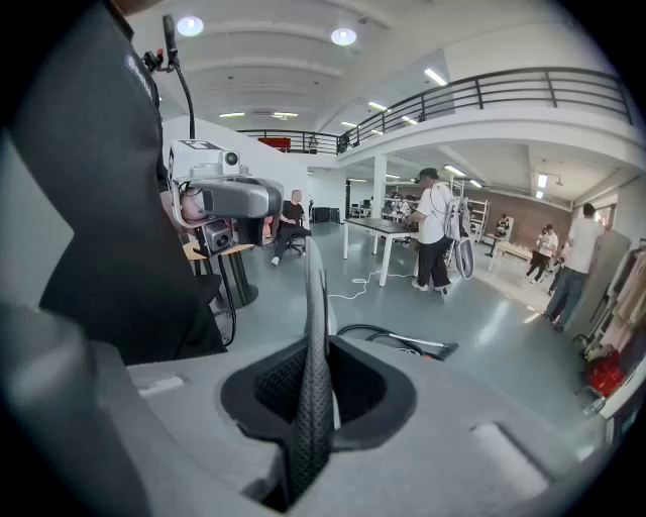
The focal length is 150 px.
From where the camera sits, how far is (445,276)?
175.8 cm

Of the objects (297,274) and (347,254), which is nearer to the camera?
(297,274)

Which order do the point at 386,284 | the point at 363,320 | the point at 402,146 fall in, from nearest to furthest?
the point at 363,320 → the point at 386,284 → the point at 402,146

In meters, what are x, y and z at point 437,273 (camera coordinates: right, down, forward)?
(1.537, 0.180, 1.795)

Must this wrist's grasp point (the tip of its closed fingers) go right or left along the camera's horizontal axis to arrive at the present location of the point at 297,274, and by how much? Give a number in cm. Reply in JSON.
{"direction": "left", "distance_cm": 39.6}

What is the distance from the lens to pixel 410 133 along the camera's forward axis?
7.943ft

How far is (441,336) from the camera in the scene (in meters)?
1.127

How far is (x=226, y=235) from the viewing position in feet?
0.620

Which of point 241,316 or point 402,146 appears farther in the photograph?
point 402,146

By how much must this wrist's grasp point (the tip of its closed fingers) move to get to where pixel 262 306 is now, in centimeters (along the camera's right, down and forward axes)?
(-66.5, 46.0, 147.5)

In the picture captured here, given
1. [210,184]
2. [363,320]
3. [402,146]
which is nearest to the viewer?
[210,184]

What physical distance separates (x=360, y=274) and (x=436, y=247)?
1.108 metres

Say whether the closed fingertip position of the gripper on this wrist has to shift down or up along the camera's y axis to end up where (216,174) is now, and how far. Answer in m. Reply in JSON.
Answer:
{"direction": "up", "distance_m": 0.160}

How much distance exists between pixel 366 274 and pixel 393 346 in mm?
1286

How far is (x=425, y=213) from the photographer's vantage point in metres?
1.524

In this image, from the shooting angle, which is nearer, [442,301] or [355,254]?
[442,301]

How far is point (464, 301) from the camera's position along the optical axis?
155.6cm

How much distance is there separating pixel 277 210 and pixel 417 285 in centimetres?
227.6

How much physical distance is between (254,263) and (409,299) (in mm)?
2523

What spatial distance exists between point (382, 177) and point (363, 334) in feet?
13.037

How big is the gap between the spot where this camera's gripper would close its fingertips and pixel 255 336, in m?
1.397

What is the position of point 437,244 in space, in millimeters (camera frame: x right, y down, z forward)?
(1384, -183, 1616)

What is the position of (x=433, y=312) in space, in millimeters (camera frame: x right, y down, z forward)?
(1211, 583, 1436)

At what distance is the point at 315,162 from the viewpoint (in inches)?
194.78

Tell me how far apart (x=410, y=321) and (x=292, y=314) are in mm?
1190

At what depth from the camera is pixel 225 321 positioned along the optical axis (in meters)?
1.326

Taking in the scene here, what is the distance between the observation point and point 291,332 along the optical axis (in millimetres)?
1272
